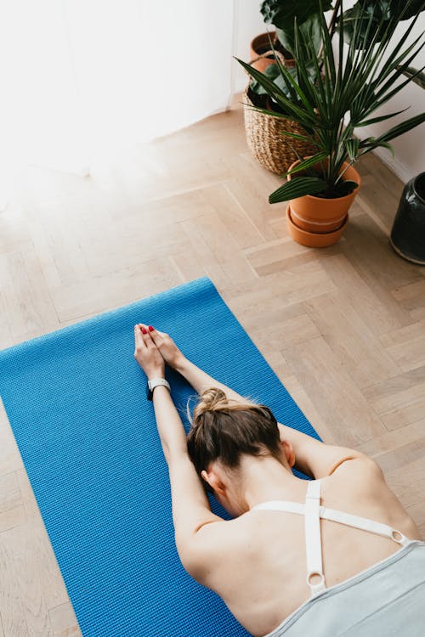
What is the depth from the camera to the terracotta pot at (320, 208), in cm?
228.5
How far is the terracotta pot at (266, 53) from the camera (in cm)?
273.6
